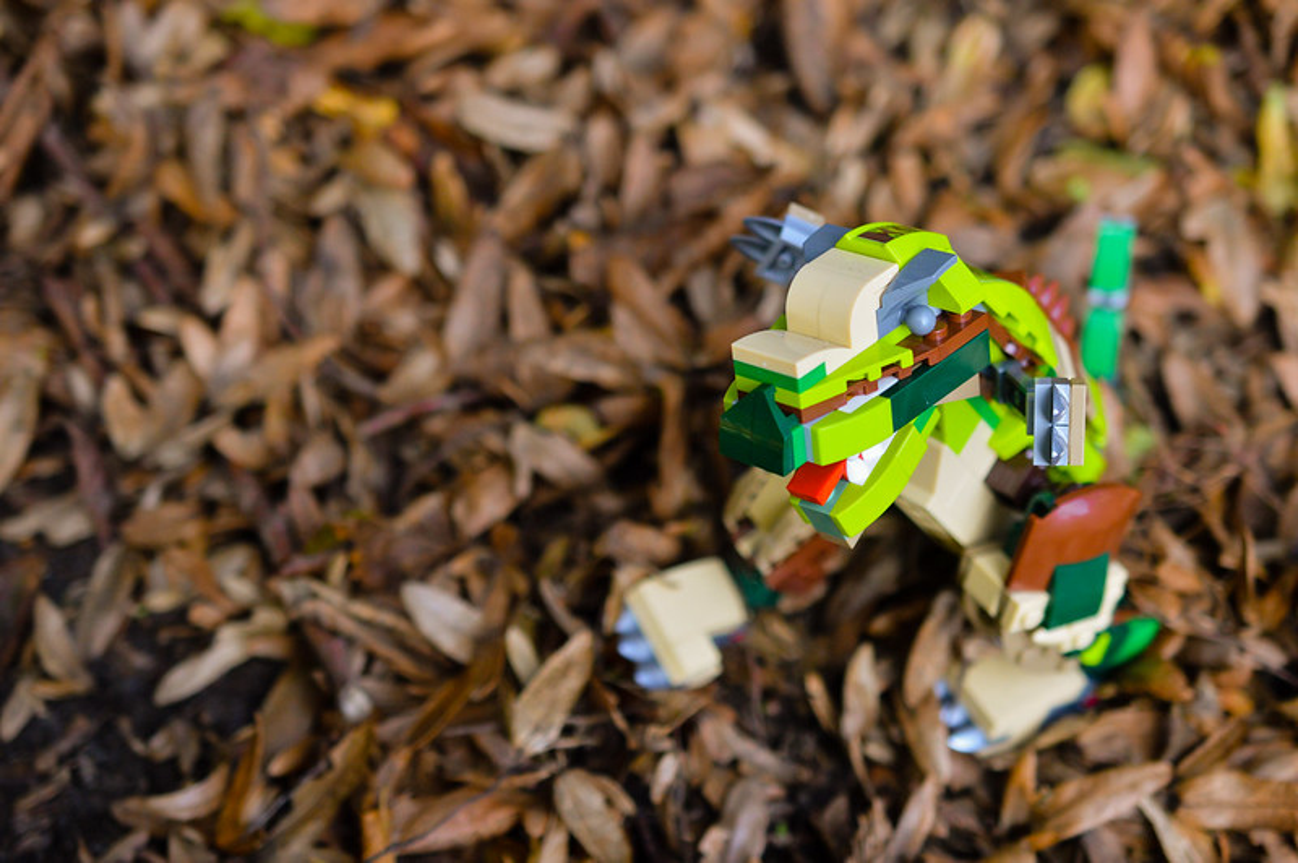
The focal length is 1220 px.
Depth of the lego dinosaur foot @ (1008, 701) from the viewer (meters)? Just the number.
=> 0.258
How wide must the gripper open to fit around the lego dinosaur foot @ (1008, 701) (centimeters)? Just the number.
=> 2.0
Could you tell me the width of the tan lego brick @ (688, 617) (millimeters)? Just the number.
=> 25
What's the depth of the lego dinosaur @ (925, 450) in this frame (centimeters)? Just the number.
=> 23.4
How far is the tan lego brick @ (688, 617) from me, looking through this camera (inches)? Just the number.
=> 10.5
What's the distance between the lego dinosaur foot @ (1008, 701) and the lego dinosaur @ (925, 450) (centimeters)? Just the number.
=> 6.3
